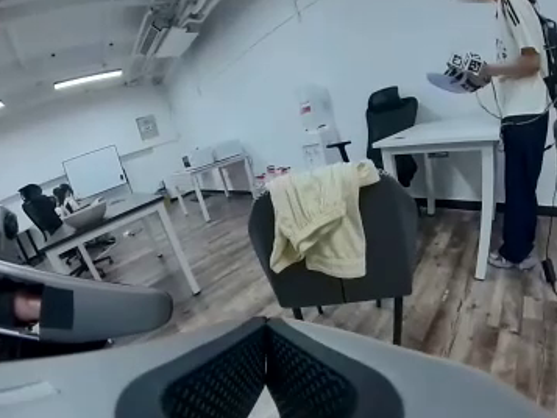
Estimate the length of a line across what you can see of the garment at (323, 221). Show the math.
Physical size ≈ 20.6 cm
Opposite edges: (323, 167), (323, 272)
Size in the image = 272 − 167 = 105 px
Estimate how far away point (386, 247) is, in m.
0.48
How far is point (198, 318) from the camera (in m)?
1.30
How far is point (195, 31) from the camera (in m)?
3.04
